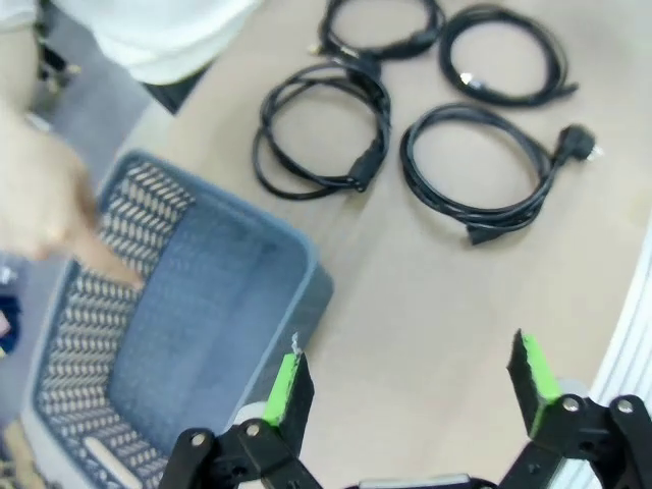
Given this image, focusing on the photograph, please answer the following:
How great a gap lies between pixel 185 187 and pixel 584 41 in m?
0.55

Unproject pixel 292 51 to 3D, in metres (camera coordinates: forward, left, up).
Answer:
(0.445, 0.046, 0.266)

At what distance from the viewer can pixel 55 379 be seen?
1.030 ft

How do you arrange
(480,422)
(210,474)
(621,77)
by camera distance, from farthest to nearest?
1. (621,77)
2. (480,422)
3. (210,474)

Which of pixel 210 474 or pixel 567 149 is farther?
pixel 567 149

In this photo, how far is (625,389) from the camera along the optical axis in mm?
279

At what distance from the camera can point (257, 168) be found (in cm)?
40.6

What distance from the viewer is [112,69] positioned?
1.84 metres

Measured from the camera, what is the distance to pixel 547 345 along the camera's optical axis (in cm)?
31.1

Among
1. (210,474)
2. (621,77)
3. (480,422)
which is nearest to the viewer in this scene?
(210,474)

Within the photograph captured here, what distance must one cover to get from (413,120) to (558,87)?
0.19 meters

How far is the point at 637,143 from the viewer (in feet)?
1.07

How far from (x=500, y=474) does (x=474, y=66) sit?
45.8 cm

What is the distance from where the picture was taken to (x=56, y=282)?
1.60m

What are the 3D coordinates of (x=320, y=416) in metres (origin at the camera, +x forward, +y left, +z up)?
(0.344, 0.007, -0.165)

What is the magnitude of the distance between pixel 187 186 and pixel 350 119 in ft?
0.65

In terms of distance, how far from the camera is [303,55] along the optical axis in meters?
0.44

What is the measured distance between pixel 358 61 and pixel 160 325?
14.95 inches

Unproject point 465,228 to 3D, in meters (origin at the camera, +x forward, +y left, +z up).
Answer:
(0.352, -0.138, 0.022)

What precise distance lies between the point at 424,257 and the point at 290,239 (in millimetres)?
144

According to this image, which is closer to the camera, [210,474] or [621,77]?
[210,474]

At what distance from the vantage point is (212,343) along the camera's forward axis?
379 mm

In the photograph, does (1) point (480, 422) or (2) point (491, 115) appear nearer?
(1) point (480, 422)
